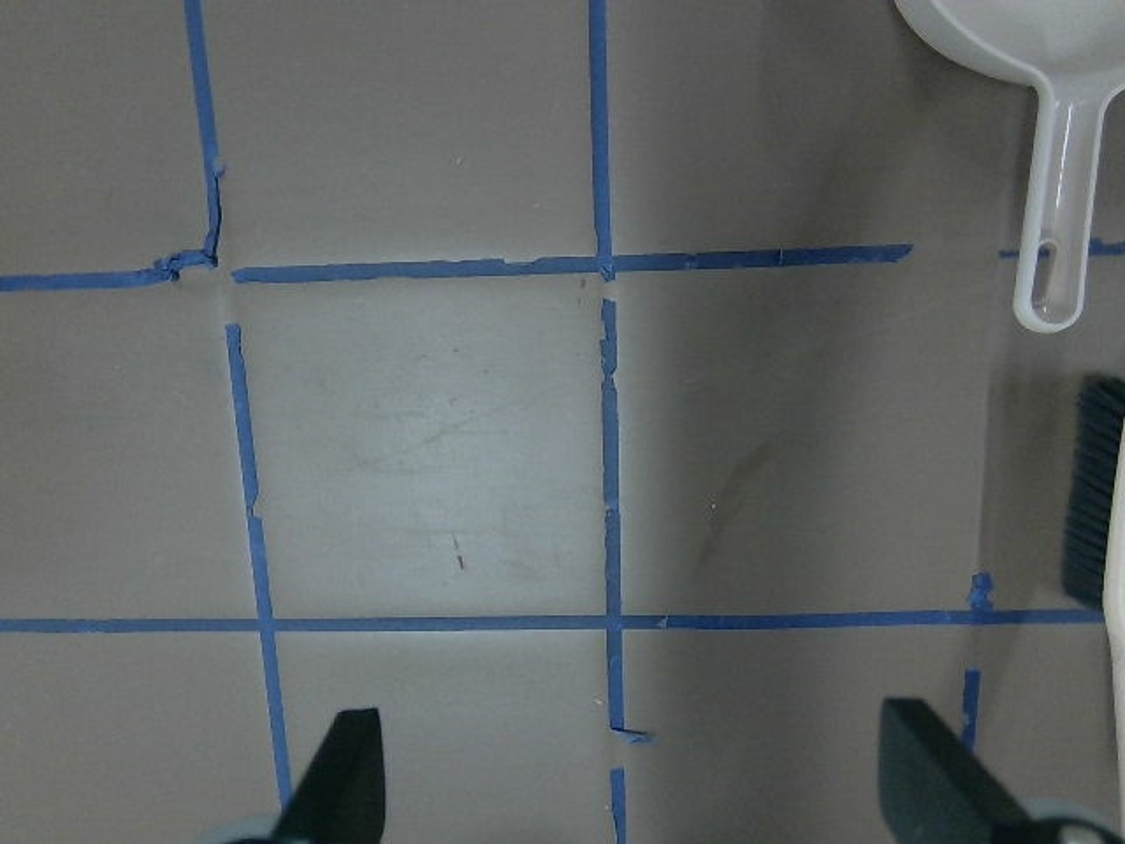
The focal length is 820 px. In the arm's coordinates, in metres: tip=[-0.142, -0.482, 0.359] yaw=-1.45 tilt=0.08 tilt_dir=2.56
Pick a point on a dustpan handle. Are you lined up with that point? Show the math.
Dustpan handle: at (1067, 130)
Going straight down, the gripper lands at: (619, 415)
Offset right in the image ~ 0.231 m
Offset up in the image ~ 0.155 m
Image right, in the arm's axes = (cos(yaw), sin(yaw)) = (cos(-1.45), sin(-1.45)) = (0.121, -0.993)
Image up, in the arm's axes = (-sin(yaw), cos(yaw)) = (0.993, 0.121)
Move = offset right * image right + offset up * image up = 0.231 * (0.121, -0.993) + 0.155 * (0.993, 0.121) = (0.182, -0.211) m
New position = tip + move = (-0.142, -0.482) + (0.182, -0.211) = (0.040, -0.693) m
Distance to move = sqrt(0.182**2 + (-0.211)**2) = 0.279 m
Lined up (within 0.02 m)? 0.279 >= 0.02, so no
